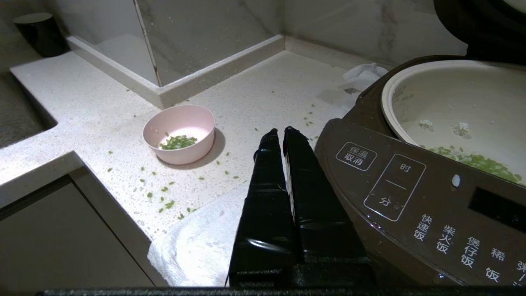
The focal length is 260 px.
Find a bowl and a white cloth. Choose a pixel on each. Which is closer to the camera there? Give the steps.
Bowl: pixel (185, 119), depth ≈ 48.0 cm
White cloth: pixel (189, 254), depth ≈ 31.4 cm
Depths: 31.4 < 48.0
Closer: white cloth
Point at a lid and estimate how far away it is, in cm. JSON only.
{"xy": [485, 21], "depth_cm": 29.4}
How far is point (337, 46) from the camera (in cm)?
66.5
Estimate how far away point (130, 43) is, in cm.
51.7
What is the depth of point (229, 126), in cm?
50.3
